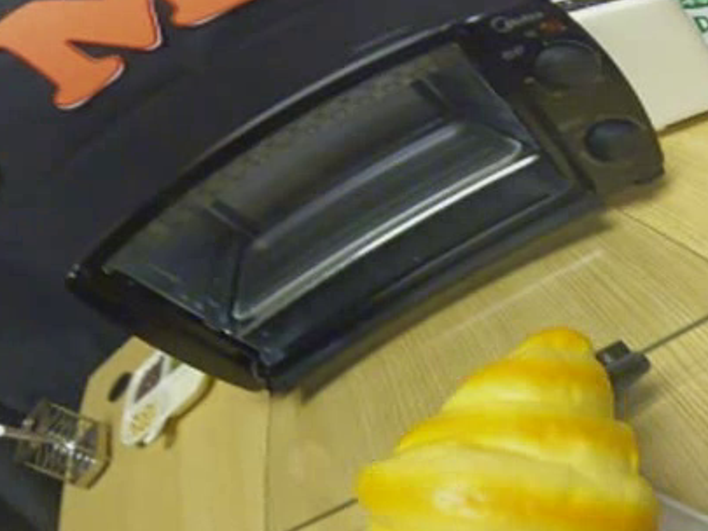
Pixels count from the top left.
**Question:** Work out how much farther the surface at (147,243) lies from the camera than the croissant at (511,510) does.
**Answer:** Approximately 250 mm

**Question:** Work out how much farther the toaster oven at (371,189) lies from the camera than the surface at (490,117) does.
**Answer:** Approximately 64 mm

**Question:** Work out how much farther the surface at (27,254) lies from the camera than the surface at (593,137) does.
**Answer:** Approximately 442 mm

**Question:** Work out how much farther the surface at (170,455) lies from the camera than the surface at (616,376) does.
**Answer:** Approximately 282 mm

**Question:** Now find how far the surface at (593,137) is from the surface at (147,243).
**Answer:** Approximately 275 mm

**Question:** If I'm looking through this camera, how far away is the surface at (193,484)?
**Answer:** Approximately 434 mm

